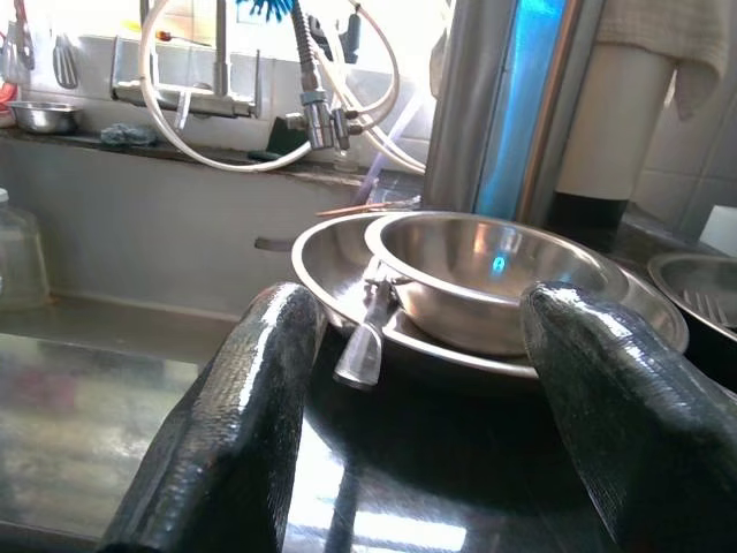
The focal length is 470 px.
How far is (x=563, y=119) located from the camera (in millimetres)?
345

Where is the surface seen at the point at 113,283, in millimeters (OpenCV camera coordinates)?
(-366, 20, 655)

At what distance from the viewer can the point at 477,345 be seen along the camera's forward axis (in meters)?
0.194

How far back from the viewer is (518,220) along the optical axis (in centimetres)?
37.0

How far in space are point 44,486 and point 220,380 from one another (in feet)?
0.346

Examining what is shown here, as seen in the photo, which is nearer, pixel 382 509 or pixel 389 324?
pixel 382 509

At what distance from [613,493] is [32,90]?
0.790 m

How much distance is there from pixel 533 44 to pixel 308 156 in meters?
0.323

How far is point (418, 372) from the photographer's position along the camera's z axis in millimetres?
175

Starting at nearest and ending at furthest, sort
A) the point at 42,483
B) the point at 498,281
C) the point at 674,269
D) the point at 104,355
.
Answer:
1. the point at 42,483
2. the point at 104,355
3. the point at 498,281
4. the point at 674,269

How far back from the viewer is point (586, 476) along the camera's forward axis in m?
0.075

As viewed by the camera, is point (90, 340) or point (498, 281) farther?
point (90, 340)

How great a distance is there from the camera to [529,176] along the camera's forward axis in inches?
14.11

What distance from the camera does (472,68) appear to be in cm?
34.9

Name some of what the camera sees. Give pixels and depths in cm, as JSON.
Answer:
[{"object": "steel utensil handle", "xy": [365, 335], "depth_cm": 13.8}]

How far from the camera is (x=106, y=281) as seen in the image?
655mm

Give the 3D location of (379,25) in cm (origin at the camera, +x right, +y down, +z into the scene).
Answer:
(1.2, -24.1, 45.0)

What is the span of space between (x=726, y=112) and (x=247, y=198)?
2.000 ft
